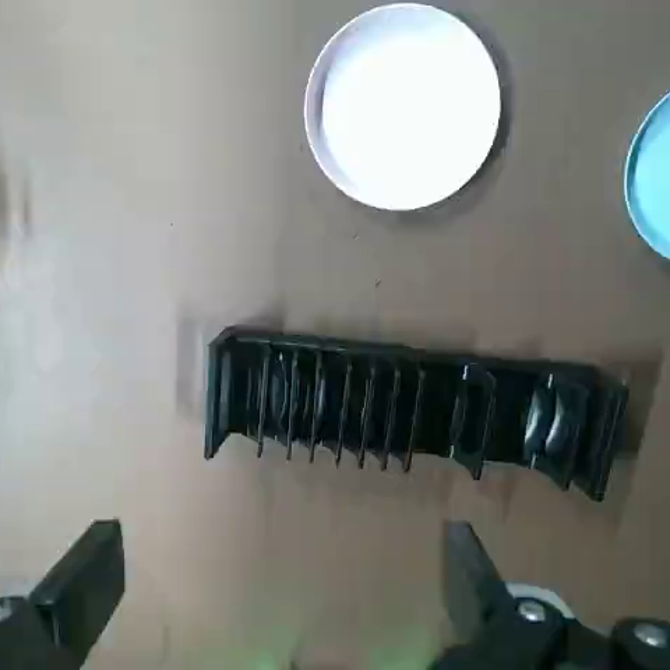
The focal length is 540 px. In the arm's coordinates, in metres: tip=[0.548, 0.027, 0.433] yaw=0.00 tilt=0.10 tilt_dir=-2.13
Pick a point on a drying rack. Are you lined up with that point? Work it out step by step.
Drying rack: at (412, 412)
Spot straight below the gripper: (331, 306)
Offset right in the picture ≈ 0.085 m
Offset up in the picture ≈ -0.105 m
Picture right, in the arm's axes = (cos(yaw), sin(yaw)) = (cos(0.00), sin(0.00)) = (1.000, 0.000)
Picture up, in the arm's axes = (-sin(yaw), cos(yaw)) = (0.000, 1.000)
Move = offset right · picture right + offset up · picture up = 0.085 · (1.000, 0.000) + (-0.105) · (0.000, 1.000) = (0.085, -0.105) m
New position = tip + move = (0.548, 0.027) + (0.085, -0.105) = (0.633, -0.078) m
Distance to move = √(0.085² + (-0.105)²) = 0.135 m
Lined up (within 0.02 m)? 0.135 ≥ 0.02, so no
